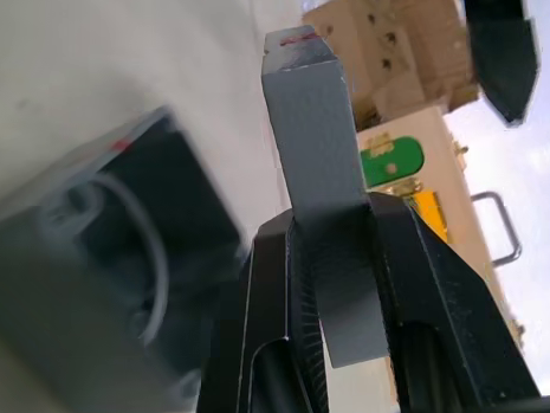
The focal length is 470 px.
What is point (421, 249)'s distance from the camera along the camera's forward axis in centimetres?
7.2

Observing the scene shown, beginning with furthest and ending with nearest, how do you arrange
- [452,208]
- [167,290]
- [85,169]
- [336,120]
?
1. [452,208]
2. [167,290]
3. [85,169]
4. [336,120]

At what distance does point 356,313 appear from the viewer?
10.2cm

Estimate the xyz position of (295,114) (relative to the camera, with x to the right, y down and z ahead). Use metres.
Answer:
(0.004, -0.017, 0.086)

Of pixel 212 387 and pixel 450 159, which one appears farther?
pixel 450 159

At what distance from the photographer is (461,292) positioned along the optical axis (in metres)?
0.07

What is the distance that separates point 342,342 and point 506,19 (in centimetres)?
16.5

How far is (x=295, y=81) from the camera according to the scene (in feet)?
0.27

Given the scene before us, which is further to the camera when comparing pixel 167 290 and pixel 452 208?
pixel 452 208

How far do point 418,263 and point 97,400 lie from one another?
106mm

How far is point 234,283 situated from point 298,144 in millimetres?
29

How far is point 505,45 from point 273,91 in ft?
0.50

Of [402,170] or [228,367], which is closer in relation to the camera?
[228,367]

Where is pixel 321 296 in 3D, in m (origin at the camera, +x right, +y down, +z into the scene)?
(0.010, 0.019, 0.100)

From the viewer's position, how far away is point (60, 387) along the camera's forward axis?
5.18 inches

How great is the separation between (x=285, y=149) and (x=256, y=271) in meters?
0.03

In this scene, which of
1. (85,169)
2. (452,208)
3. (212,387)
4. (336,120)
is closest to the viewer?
(212,387)

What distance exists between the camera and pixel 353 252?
0.314 ft

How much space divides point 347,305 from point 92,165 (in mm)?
83

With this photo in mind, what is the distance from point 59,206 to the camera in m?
0.11

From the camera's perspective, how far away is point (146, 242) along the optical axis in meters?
0.18

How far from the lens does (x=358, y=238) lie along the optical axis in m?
0.09

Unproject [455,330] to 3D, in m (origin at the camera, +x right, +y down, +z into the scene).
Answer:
(0.023, 0.016, 0.060)
